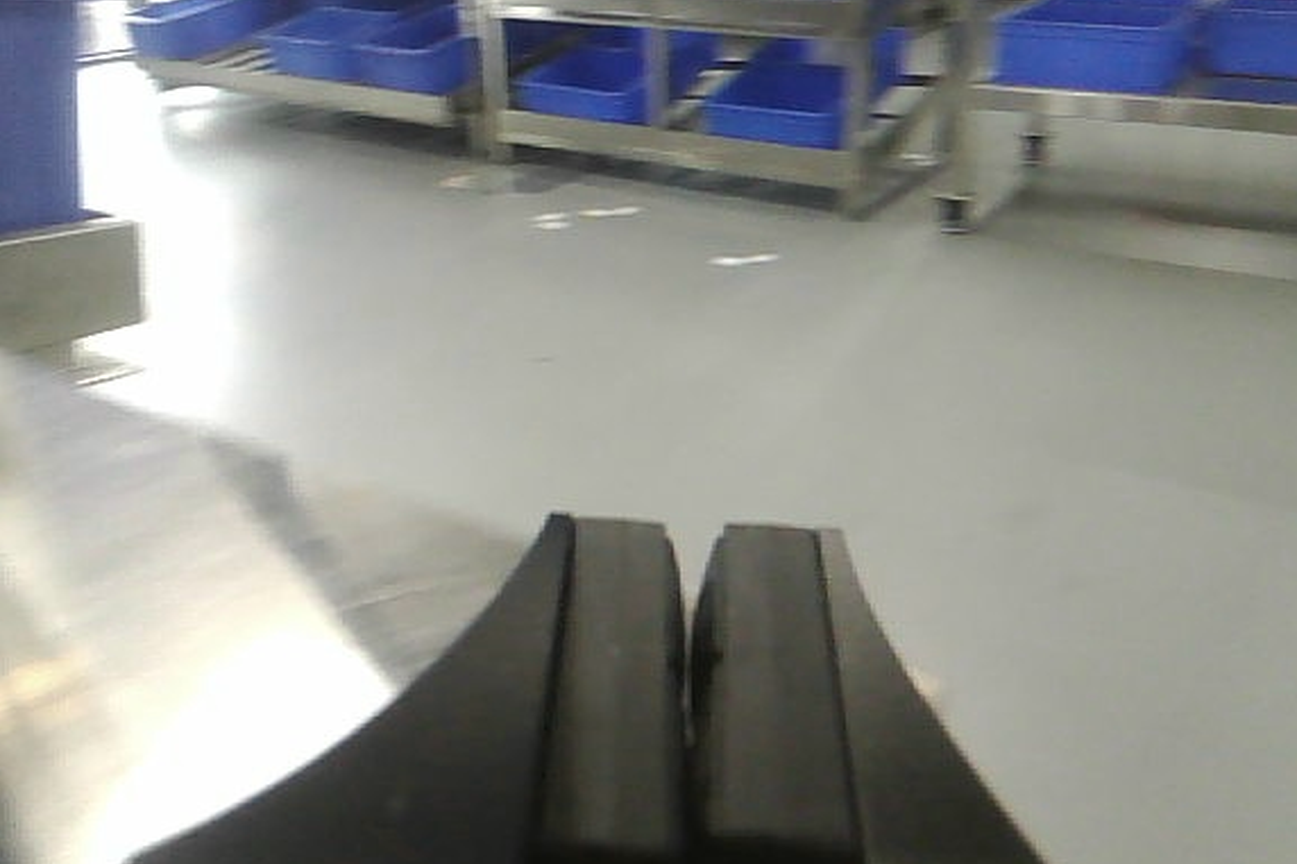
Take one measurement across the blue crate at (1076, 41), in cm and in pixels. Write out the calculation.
Real span ≈ 42.7 cm
Edge pixels: (998, 41), (1191, 41)
Span in pixels = 1191 − 998 = 193 px
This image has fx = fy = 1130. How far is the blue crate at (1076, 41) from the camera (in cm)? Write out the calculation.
Distance from the camera = focal length × real span ÷ span in pixels = 1130 × 42.7 ÷ 193 = 250.0 cm
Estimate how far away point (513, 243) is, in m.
2.90
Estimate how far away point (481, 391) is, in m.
2.17
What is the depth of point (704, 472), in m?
1.86
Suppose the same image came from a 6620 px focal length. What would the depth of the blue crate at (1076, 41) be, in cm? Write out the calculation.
Distance from the camera = focal length × real span ÷ span in pixels = 6620 × 42.7 ÷ 193 = 1464.6 cm
